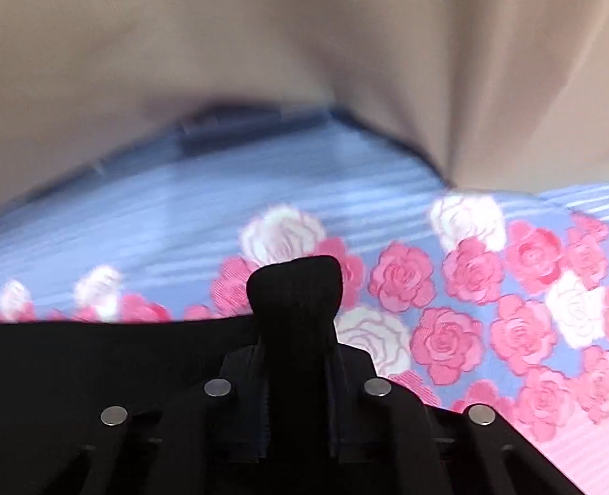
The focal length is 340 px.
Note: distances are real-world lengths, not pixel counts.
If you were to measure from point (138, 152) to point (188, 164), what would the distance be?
0.039 metres

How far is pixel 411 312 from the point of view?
131 mm

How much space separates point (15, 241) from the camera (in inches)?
6.89

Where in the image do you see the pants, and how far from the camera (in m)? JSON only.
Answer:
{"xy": [22, 373], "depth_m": 0.126}

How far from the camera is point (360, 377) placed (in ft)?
0.268

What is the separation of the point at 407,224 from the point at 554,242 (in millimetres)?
77

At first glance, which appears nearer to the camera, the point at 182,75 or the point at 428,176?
the point at 182,75

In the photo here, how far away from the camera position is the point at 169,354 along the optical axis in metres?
0.128

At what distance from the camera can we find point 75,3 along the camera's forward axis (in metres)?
0.066

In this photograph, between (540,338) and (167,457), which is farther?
(540,338)

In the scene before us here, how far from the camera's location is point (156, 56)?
0.324 ft

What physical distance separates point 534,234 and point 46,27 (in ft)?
0.708

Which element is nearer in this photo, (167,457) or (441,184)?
(167,457)

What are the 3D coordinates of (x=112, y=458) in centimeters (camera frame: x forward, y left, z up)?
(4.8, 3.6, -4.0)

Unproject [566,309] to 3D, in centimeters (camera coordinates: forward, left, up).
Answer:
(12.0, -11.8, -2.9)

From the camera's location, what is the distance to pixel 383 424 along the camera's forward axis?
66mm

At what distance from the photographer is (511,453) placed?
0.050 meters

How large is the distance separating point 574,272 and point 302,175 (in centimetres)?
14.4
